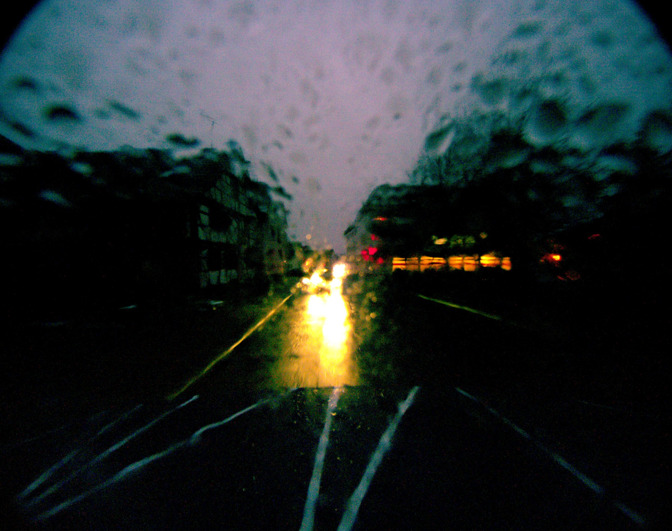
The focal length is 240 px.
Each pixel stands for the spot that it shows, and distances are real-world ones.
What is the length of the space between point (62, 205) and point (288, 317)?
12.9 m

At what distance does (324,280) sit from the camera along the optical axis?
16.3 metres

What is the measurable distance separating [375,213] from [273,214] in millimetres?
17748

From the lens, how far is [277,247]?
23959mm

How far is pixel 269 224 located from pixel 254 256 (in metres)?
4.18

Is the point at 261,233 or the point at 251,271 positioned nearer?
the point at 251,271

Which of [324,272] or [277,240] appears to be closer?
[324,272]

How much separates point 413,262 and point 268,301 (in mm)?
28241

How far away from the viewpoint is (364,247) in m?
37.6

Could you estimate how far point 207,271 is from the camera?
12202mm

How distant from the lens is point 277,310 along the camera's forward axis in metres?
9.39

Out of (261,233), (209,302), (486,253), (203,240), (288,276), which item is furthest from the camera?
(486,253)

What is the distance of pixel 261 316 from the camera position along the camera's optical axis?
8256 mm

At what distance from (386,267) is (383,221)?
943 cm

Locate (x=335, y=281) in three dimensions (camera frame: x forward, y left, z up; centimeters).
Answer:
(1653, 15, -91)

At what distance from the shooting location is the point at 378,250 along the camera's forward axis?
3209 cm

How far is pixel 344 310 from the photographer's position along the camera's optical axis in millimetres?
9147

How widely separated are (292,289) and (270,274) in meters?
4.86

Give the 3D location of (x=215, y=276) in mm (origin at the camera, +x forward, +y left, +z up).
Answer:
(12979, 6681, -445)

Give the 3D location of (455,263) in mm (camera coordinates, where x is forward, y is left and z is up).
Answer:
(34071, -17133, 707)

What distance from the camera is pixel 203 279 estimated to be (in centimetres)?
1185

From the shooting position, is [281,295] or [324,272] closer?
[281,295]

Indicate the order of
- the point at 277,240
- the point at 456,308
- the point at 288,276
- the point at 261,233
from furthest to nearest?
the point at 288,276
the point at 277,240
the point at 261,233
the point at 456,308
